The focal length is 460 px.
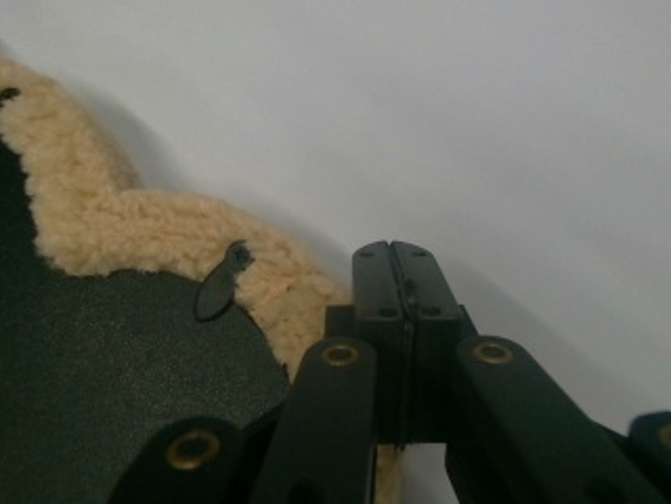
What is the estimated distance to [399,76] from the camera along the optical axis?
0.169m

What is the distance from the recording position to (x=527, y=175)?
152 millimetres

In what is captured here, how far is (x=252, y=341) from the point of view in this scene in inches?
5.55

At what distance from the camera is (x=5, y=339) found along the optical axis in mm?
160

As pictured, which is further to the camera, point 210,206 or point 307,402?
point 210,206

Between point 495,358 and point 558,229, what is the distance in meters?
0.089

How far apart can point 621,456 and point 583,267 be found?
0.101 m

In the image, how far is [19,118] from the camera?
0.559 ft

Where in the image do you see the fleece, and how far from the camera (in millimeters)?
[114,225], 159 millimeters

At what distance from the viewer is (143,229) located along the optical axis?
0.156 meters

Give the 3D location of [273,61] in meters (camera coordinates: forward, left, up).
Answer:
(0.178, 0.024, 0.074)

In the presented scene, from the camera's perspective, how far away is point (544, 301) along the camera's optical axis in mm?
139

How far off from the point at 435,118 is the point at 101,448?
0.497 ft

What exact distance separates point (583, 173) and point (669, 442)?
0.376ft

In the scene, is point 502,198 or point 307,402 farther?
point 502,198

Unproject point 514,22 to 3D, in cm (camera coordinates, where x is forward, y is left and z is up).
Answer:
(17.0, -6.8, 8.7)

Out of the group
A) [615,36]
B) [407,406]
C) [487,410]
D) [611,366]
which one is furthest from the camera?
[615,36]

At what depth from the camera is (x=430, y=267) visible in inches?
4.15
